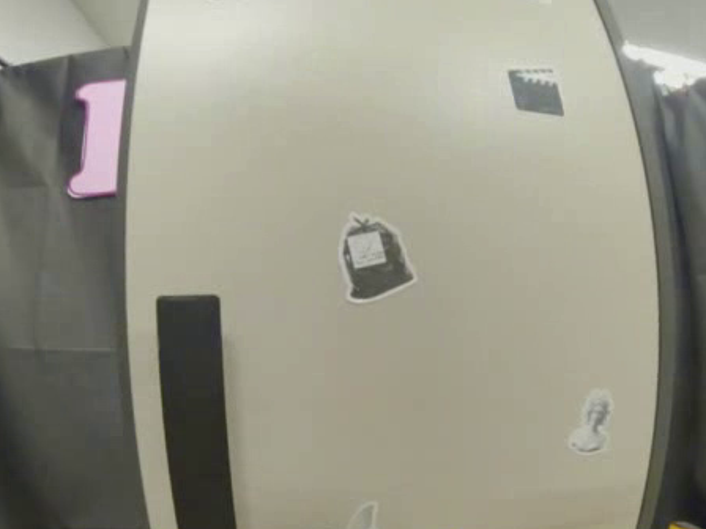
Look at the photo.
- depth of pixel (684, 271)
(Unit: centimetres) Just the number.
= 38.9
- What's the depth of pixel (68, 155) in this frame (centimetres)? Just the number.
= 26.7
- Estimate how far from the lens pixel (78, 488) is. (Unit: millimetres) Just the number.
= 209
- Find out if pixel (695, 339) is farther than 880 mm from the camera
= nope
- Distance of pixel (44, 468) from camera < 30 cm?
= yep
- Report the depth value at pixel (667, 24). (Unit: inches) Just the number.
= 33.0
